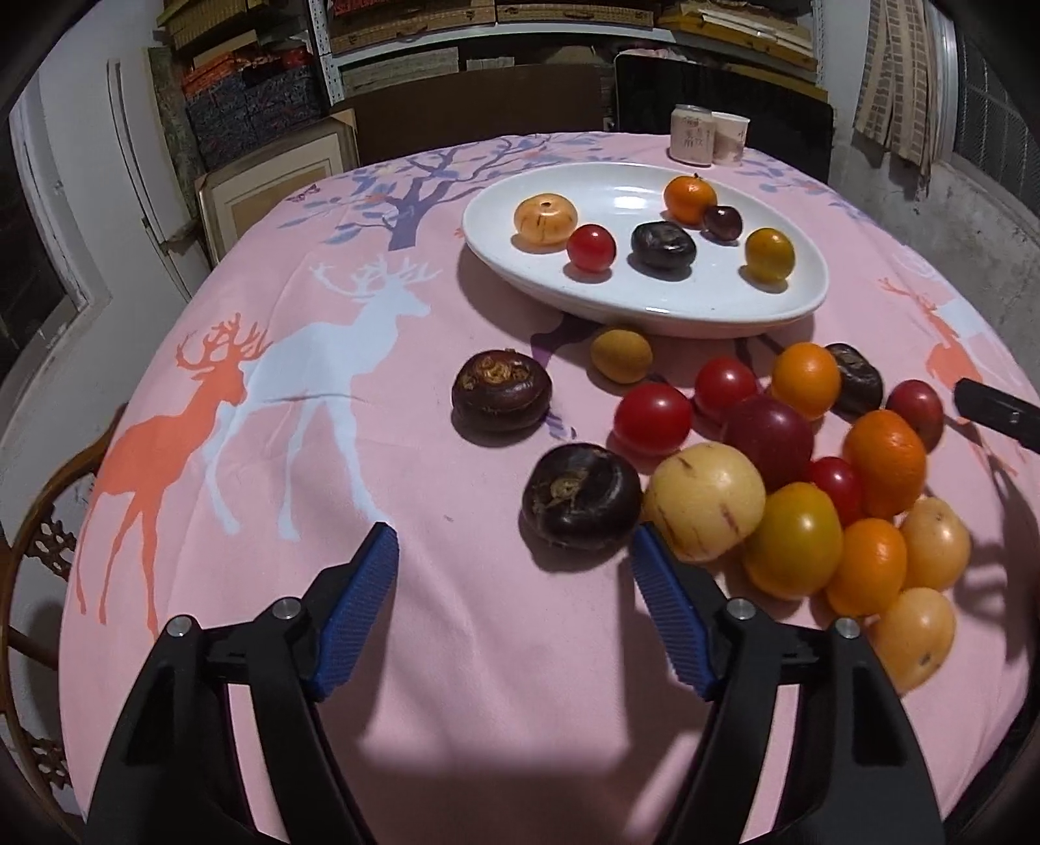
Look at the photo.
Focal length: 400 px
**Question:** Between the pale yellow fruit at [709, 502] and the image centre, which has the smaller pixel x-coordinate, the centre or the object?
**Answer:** the centre

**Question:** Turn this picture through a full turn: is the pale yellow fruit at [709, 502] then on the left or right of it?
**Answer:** right

